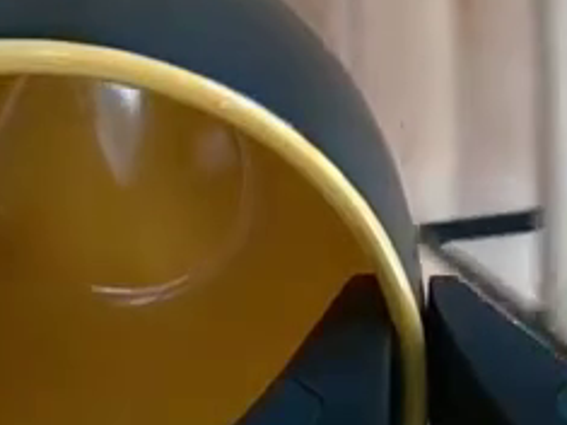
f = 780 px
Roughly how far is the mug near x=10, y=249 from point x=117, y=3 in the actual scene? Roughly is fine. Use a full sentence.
The segment joining the mug near x=10, y=249 and point x=117, y=3 has a length of 8 cm.

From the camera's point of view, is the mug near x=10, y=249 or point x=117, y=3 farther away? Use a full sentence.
In terms of distance to the camera, between point x=117, y=3 and the mug near x=10, y=249 the larger belongs to the mug near x=10, y=249.

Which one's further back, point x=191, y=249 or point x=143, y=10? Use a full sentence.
Comparing point x=143, y=10 and point x=191, y=249, the more distant object is point x=191, y=249.

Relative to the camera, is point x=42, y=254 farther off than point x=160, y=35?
yes

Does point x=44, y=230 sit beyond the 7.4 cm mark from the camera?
yes

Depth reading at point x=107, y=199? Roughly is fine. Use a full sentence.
The camera depth at point x=107, y=199 is 16 cm.

